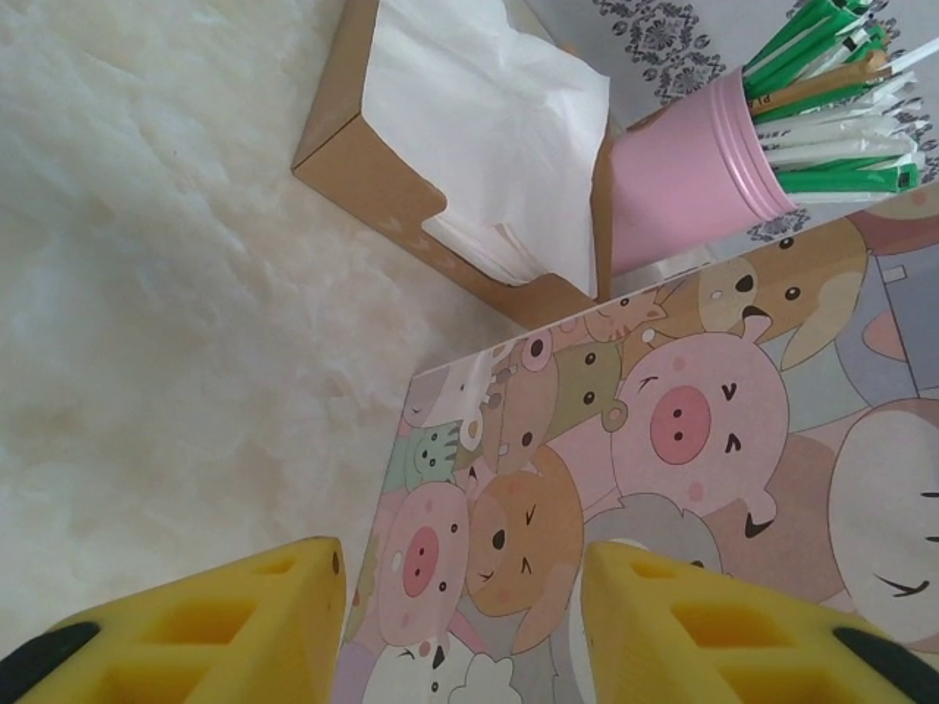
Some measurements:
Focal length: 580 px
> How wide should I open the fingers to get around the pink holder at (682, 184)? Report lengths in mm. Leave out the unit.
103
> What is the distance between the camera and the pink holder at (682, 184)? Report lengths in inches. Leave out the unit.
15.8
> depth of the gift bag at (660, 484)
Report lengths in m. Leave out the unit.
0.176
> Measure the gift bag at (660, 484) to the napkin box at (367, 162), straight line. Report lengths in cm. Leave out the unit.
19.7
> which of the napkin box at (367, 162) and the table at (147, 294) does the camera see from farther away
napkin box
